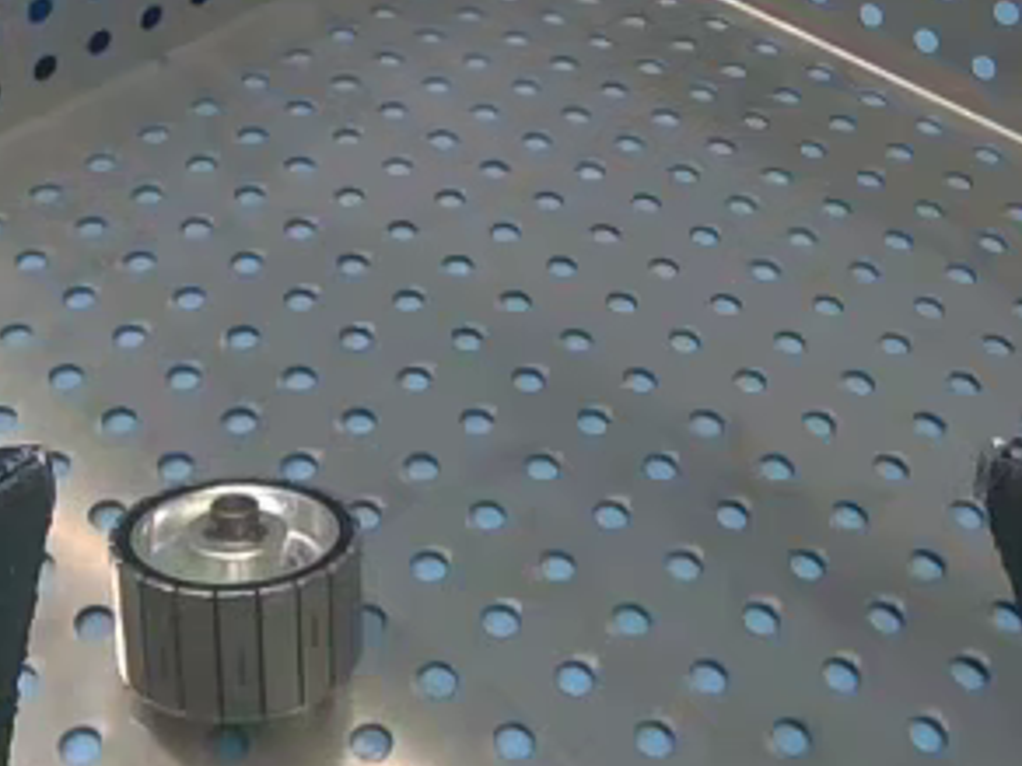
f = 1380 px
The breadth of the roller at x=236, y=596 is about 1.4 in.
